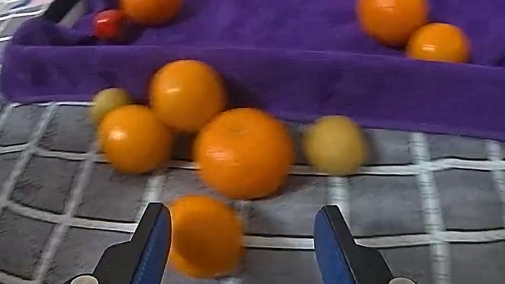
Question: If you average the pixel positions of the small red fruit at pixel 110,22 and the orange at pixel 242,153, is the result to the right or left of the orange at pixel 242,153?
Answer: Left.

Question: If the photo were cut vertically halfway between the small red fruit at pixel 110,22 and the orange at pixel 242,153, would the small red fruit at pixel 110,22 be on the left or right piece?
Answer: Left.

